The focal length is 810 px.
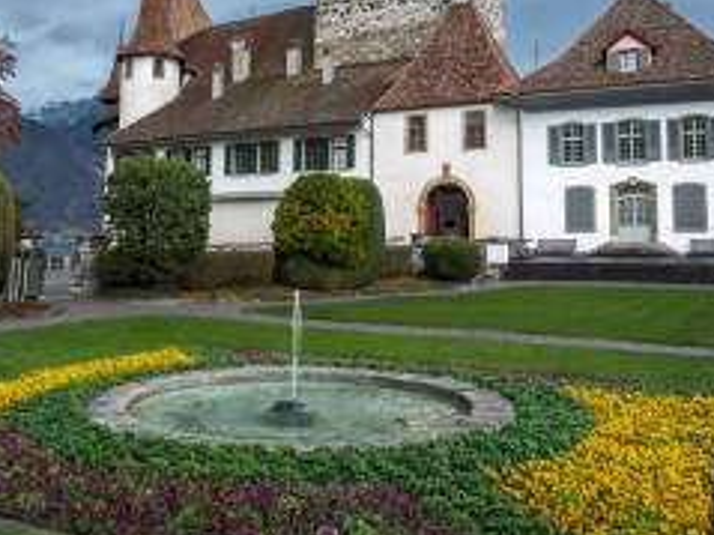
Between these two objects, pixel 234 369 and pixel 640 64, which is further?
pixel 640 64

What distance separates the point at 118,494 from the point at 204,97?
35211 millimetres

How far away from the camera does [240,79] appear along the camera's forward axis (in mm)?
38167

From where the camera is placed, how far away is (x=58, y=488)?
5.12 m

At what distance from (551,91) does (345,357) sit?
20.4 metres

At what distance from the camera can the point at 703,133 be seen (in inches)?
1110

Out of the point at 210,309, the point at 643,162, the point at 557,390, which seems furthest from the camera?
the point at 643,162

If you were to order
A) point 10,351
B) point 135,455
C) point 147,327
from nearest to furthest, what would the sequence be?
point 135,455
point 10,351
point 147,327

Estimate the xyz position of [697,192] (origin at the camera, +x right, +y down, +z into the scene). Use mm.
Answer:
(10731, -2622, 28381)

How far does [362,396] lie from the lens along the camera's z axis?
28.5ft

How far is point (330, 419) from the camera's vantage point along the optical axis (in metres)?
7.60

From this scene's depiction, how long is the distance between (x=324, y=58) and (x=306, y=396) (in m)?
31.4

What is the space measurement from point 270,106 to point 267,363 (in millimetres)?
26857

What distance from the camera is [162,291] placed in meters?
22.2

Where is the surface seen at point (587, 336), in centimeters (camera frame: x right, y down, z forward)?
(353, 99, 1403)

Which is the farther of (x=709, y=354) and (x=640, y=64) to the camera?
(x=640, y=64)

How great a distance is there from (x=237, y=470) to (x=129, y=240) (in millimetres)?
16898

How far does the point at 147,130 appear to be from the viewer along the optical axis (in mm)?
37194

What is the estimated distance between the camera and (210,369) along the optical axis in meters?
9.59

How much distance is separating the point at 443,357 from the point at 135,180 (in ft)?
41.1

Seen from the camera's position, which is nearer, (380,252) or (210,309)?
(210,309)

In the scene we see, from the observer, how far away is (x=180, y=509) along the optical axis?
4824 mm

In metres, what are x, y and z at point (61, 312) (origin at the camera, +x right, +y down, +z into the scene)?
(-6.28, 0.96, 16.72)
